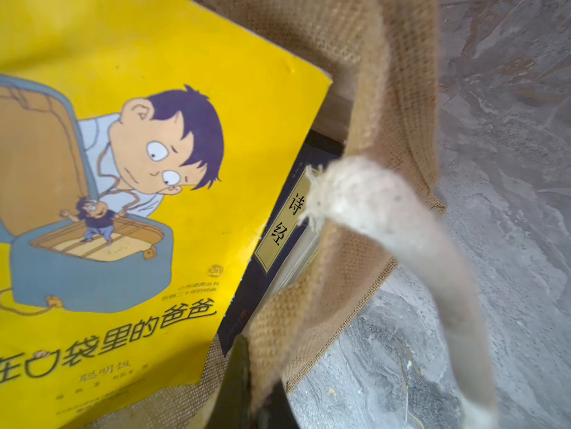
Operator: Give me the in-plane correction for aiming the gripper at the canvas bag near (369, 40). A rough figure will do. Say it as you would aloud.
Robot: right: three centimetres, then up: ten centimetres
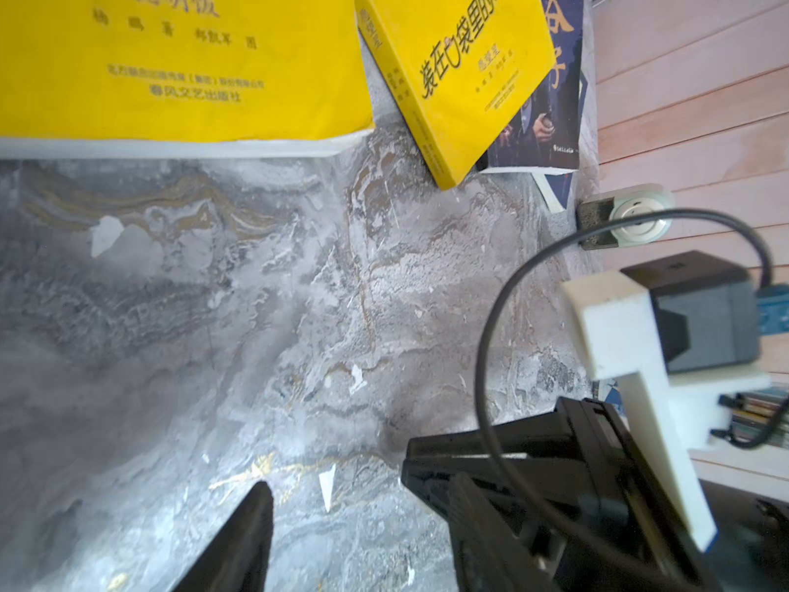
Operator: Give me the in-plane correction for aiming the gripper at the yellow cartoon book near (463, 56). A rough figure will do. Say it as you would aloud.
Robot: right: six centimetres, then up: twelve centimetres
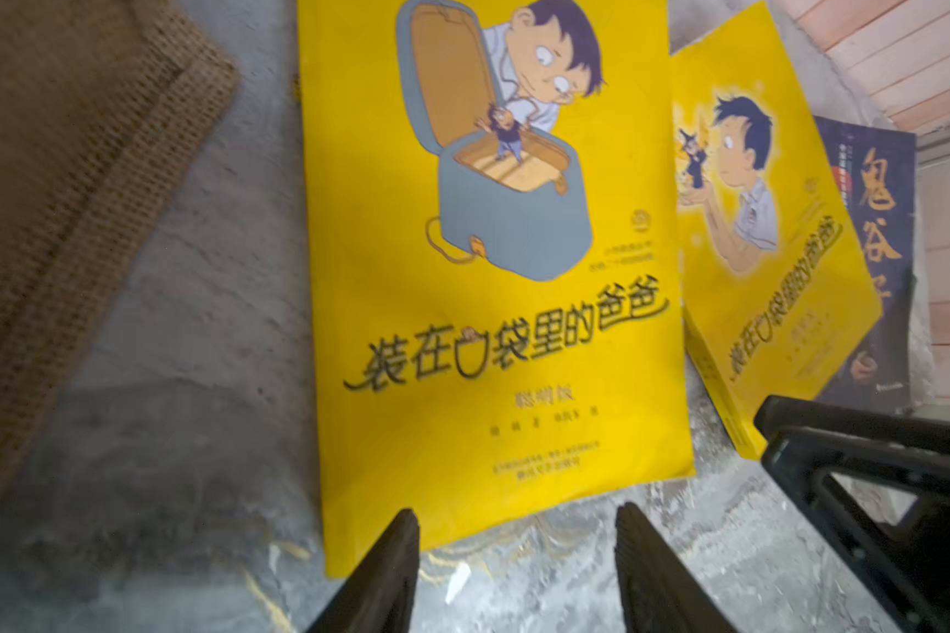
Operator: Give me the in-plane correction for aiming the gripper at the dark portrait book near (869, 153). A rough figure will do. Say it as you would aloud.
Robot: right: twenty-seven centimetres, then up: six centimetres
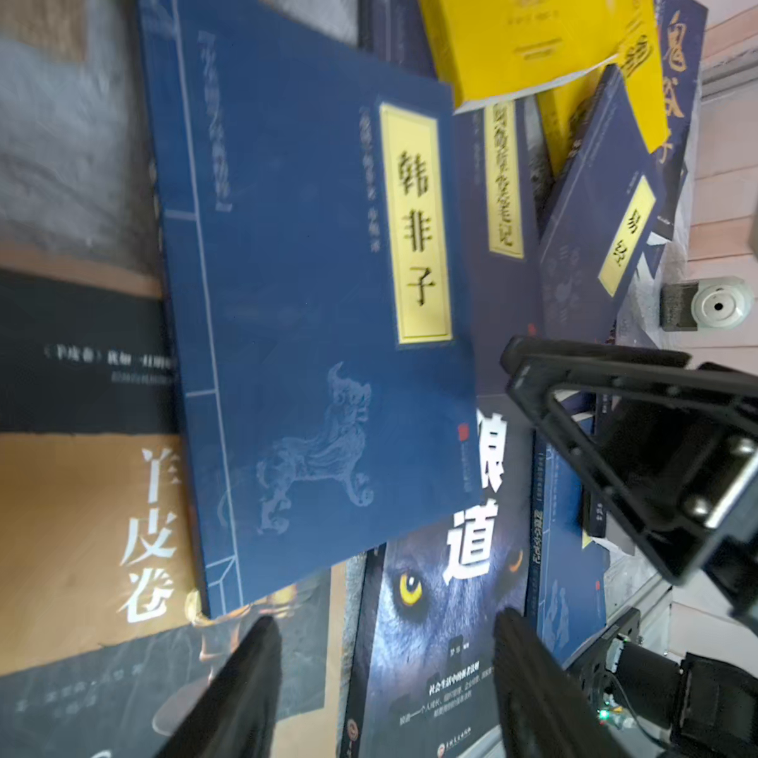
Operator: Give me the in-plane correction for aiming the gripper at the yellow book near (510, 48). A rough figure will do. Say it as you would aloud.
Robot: right: seven centimetres, then up: fourteen centimetres
